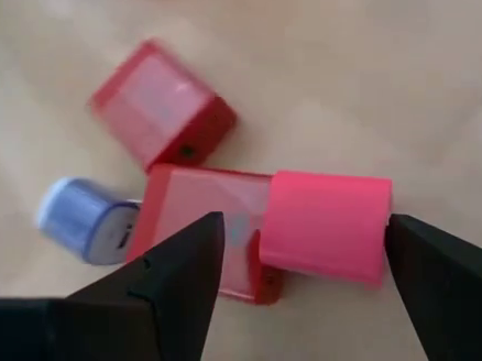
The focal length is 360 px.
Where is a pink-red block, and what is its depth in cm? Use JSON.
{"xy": [325, 229], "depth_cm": 10.4}
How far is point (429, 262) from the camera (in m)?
0.080
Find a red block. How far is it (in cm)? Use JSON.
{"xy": [237, 209], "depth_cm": 12.2}
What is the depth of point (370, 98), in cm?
14.7
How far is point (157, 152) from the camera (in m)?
0.147
